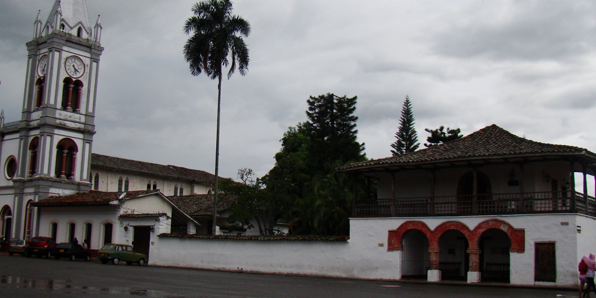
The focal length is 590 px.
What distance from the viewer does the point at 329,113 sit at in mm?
48834

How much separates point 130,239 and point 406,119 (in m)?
30.5

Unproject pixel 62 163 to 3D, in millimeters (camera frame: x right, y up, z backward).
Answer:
(-17494, -1074, -43118)

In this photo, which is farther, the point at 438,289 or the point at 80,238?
the point at 80,238

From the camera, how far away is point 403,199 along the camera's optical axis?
88.3ft

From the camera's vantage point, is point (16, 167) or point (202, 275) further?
point (16, 167)

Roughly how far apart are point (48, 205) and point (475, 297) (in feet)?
106

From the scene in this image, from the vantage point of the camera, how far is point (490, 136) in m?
27.3

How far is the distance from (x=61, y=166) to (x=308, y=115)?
20.2m

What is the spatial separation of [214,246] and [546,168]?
16146 millimetres

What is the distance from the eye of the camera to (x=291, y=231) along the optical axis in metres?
36.8

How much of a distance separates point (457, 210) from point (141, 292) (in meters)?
15.6

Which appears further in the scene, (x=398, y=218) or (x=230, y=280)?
(x=398, y=218)

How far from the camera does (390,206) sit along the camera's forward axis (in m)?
26.9

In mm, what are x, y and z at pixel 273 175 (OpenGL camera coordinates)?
(-1722, -1815, -40534)

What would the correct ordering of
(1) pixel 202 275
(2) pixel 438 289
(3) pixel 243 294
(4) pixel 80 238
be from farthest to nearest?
(4) pixel 80 238 > (1) pixel 202 275 > (2) pixel 438 289 > (3) pixel 243 294

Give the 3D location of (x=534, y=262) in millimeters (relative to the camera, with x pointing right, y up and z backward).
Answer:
(8768, -4220, -22223)

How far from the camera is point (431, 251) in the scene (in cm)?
2445

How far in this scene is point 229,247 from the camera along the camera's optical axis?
29586 mm

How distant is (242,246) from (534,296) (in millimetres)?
15265

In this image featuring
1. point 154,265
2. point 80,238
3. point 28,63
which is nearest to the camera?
point 154,265

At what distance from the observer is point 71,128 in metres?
43.3

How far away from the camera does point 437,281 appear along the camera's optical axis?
2389 centimetres
